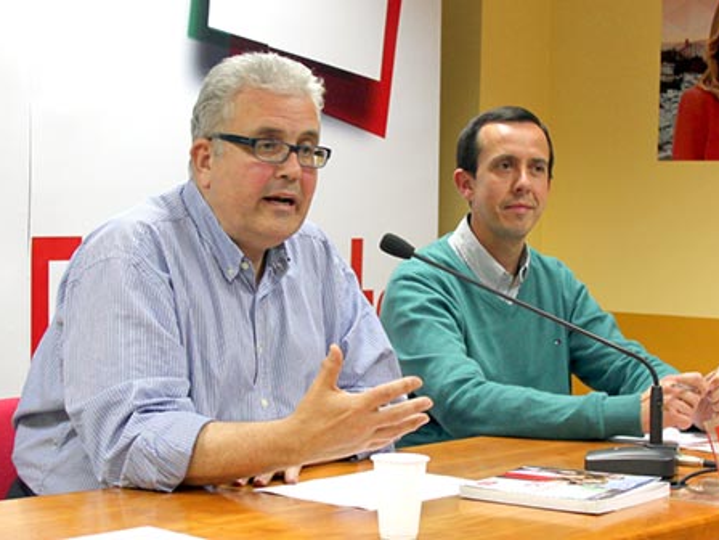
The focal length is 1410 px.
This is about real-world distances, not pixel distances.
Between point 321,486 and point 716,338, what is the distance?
3.00 m

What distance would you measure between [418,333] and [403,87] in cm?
168

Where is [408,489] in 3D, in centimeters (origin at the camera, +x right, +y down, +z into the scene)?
(6, 27, 171)

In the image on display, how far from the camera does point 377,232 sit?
4.32 meters

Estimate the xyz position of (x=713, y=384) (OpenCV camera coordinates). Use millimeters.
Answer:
(673, 218, 2671)

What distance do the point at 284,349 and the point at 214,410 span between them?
18cm

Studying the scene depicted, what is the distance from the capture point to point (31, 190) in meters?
3.30

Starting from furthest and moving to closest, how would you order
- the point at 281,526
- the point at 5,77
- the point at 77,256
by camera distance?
the point at 5,77 > the point at 77,256 > the point at 281,526

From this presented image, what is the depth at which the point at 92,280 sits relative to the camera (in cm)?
217

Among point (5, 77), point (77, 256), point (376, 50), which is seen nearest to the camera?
point (77, 256)

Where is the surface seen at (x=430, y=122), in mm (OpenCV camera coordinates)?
(229, -472, 4525)

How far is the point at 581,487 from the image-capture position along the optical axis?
6.66 ft

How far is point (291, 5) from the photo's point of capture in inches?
156

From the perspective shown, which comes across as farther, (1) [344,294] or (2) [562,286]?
(2) [562,286]

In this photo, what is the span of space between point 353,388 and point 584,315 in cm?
91

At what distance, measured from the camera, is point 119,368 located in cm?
209

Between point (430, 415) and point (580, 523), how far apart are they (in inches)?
39.8

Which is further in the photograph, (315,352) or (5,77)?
(5,77)

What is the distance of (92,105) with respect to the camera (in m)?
3.43

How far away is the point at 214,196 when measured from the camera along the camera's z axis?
236 centimetres

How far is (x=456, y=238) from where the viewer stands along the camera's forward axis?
3.19 meters

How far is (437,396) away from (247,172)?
2.34 ft

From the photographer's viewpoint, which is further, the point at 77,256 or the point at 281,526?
the point at 77,256
